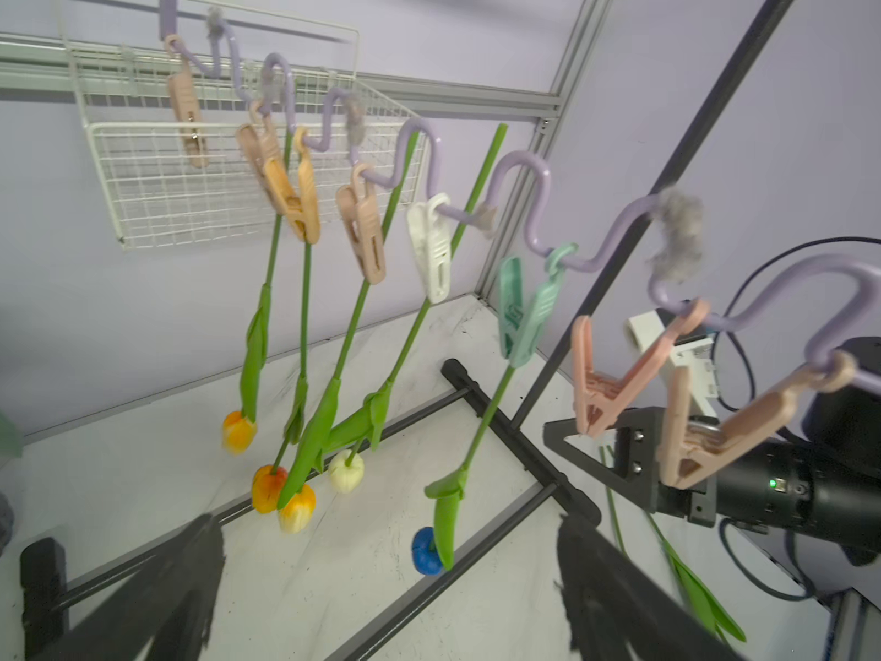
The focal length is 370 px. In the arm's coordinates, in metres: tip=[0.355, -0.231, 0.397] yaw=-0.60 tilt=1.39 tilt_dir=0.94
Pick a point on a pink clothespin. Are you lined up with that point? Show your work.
Pink clothespin: at (606, 395)
Where the gripper would land if lowered straight down: below the picture
Error right in the picture ≈ 0.131 m
Error up in the picture ≈ 0.101 m
Picture right, in the arm's axes = (cos(yaw), sin(yaw)) = (cos(-0.60), sin(-0.60)) = (0.825, -0.565)
Picture up, in the arm's axes = (-sin(yaw), cos(yaw)) = (0.565, 0.825)
Move = error right * picture right + error up * picture up = 0.131 * (0.825, -0.565) + 0.101 * (0.565, 0.825) = (0.165, 0.009) m
Goal = tip + move = (0.355, -0.231) + (0.165, 0.009) = (0.520, -0.222) m
Distance to move = sqrt(0.165^2 + 0.009^2) = 0.165 m
Lined up (within 0.02 m)? 0.165 >= 0.02, so no
